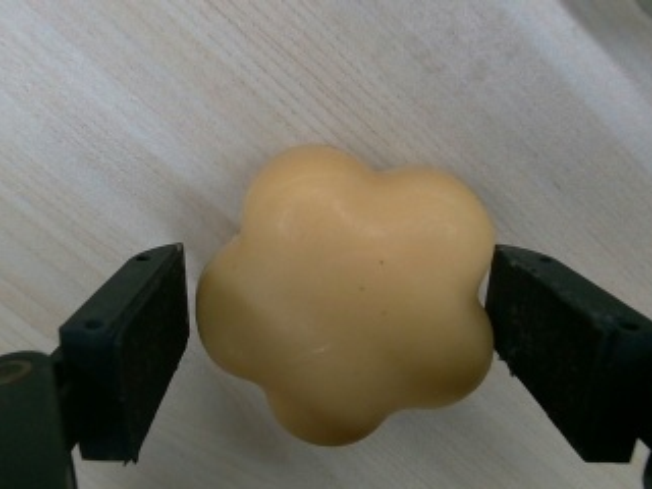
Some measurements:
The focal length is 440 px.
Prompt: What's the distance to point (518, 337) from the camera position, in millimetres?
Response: 84 millimetres

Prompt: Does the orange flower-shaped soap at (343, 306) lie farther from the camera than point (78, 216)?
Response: no

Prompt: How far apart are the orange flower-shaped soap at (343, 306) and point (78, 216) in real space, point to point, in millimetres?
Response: 76 millimetres

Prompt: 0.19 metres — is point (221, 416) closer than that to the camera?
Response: yes

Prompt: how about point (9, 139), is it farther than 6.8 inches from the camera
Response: no

